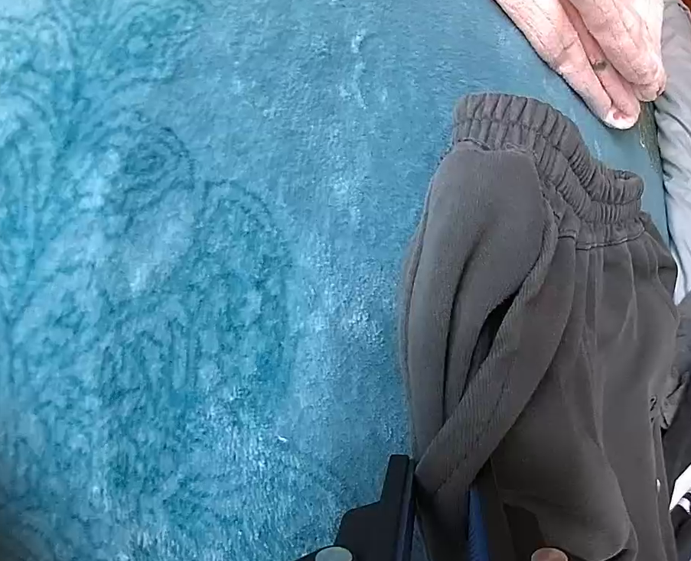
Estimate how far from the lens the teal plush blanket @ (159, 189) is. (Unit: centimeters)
Depth: 11.7 centimetres.

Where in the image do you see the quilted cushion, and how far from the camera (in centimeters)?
I can't tell, because I don't see any quilted cushion.

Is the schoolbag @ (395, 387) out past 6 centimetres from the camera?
I don't see any schoolbag in this image.

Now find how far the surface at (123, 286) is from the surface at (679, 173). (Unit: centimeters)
About 76.5 centimetres, straight-line.

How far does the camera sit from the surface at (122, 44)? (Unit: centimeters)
11.1 centimetres or so.

